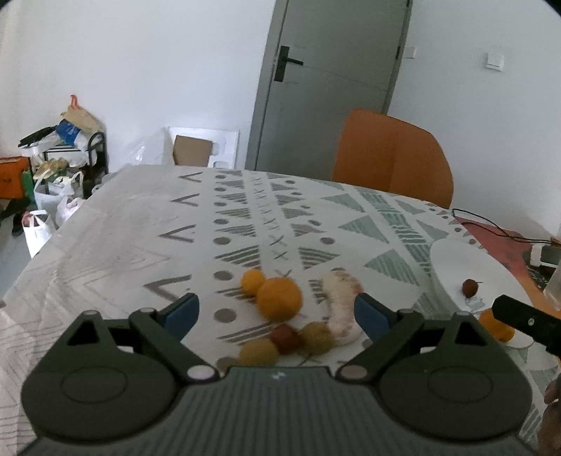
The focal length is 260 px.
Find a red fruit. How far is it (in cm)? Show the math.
Location: (285, 337)
Endpoints: (276, 326), (295, 351)
Size in pixels = √((295 − 276)² + (351 − 326)²) = 31 px
Real size ≈ 2.4 cm
Depth = focal length × real size ÷ size in pixels = 260 × 2.4 ÷ 31 = 20.1 cm
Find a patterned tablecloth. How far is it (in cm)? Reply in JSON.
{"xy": [140, 228], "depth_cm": 28.1}
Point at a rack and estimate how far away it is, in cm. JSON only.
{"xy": [60, 158], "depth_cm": 121.9}
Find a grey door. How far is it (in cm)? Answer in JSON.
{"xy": [326, 81], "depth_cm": 140.6}
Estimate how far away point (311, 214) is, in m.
0.38
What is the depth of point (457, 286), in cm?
29.3
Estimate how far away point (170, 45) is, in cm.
115.6
